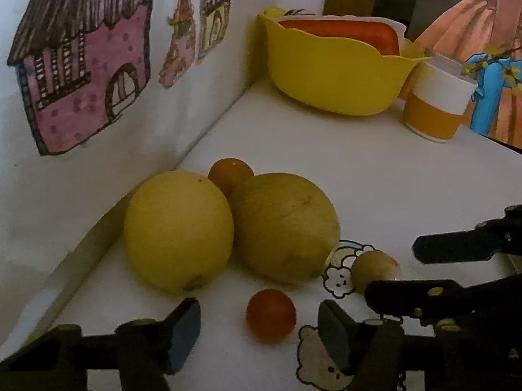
<question>Sorting by position in the frame with the highest in the image listed first, which of the cup or the small orange seen at <270, 315> comes first?</question>
<answer>The cup.</answer>
<question>Sweeping a sheet leftward across the whole view, which ends up covered last: the cup or the small orange seen at <270, 315>?</question>
<answer>The small orange.</answer>
<question>If a sheet slid horizontally across the camera's lens and covered the small orange seen at <270, 315> before the cup, which side did it come in from, right or left?</question>
<answer>Left.</answer>
<question>If a robot planned a grasp for the cup assuming it was the size of the small orange seen at <270, 315>, would it underestimate or overestimate the object's width?</question>
<answer>Underestimate.</answer>
<question>Suppose the lens is sharp at the distance of the small orange seen at <270, 315>. Is the cup blurry from being in front of the focus or behind the focus?</question>
<answer>Behind the focus.</answer>
<question>If the cup and the small orange seen at <270, 315> were moved into a crowded drawer, which would need the larger clear patch, the small orange seen at <270, 315> or the cup?</question>
<answer>The cup.</answer>
